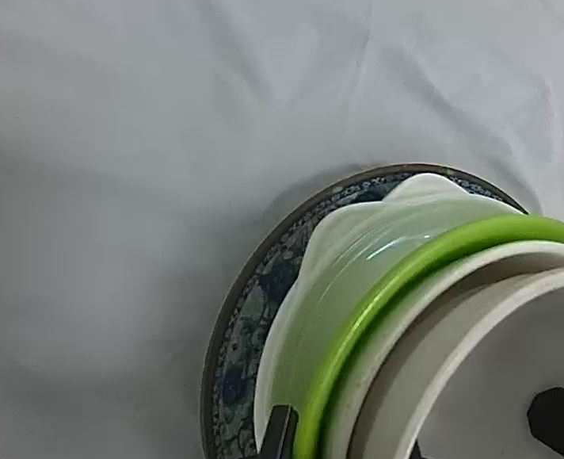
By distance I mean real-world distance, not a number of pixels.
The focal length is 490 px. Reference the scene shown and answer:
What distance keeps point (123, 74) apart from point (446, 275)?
5.08 inches

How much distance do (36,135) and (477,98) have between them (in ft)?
0.61

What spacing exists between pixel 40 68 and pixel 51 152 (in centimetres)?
3.2

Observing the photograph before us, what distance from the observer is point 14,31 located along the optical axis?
0.15m

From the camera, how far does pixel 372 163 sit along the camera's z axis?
18.9 centimetres

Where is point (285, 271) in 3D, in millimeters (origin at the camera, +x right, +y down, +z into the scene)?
(1, 14, 162)

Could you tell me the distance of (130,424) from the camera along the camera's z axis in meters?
0.15

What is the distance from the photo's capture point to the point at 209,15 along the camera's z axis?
0.17 metres

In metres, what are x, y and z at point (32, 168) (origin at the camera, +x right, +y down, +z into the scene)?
(-0.085, -0.023, 0.151)

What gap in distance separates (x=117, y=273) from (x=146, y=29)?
0.09 metres

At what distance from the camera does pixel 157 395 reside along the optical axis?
15.6 centimetres

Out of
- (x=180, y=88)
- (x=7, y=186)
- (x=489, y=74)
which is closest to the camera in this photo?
(x=7, y=186)

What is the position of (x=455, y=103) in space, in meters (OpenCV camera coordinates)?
(0.076, -0.058, 0.205)

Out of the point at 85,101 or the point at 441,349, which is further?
the point at 85,101

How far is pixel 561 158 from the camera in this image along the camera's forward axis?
225mm

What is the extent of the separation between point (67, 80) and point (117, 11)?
1.27 inches

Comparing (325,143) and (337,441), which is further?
(325,143)

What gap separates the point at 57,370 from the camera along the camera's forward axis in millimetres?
147

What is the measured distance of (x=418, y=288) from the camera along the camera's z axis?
0.10m

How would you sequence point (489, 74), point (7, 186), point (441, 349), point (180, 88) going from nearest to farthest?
point (441, 349), point (7, 186), point (180, 88), point (489, 74)

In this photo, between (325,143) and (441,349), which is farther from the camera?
(325,143)

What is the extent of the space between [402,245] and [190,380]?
90 millimetres

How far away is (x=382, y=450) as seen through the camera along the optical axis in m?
0.09
